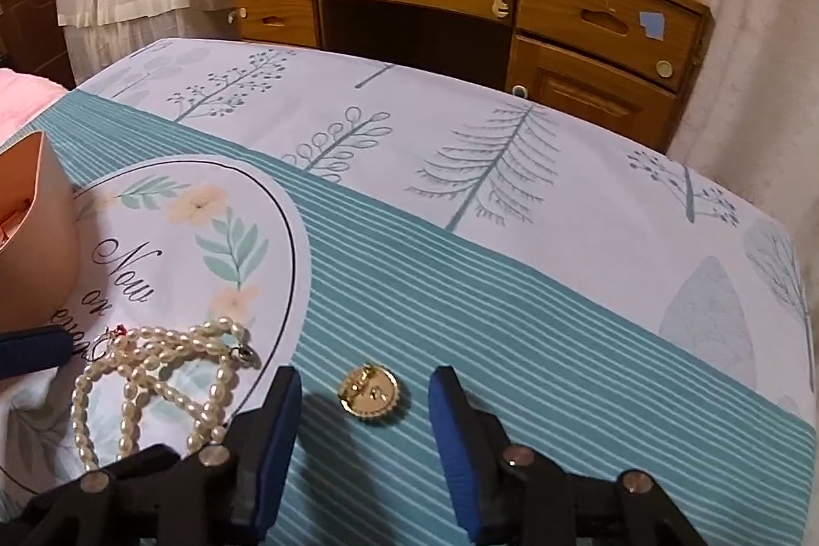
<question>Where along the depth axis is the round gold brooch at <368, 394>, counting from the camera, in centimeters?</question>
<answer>12.5</answer>
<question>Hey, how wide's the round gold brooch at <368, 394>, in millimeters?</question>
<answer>19</answer>
